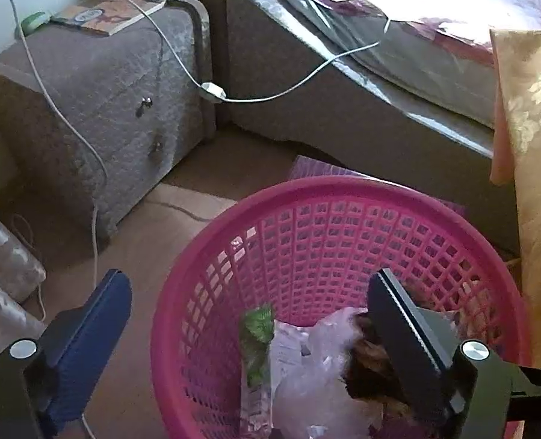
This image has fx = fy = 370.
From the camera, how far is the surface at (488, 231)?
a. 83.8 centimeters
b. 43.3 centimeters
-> a
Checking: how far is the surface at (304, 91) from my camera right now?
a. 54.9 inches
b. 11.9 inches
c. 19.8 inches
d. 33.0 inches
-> d
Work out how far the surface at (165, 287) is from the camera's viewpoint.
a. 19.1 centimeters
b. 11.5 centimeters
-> a
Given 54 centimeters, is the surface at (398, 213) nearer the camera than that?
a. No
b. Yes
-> b
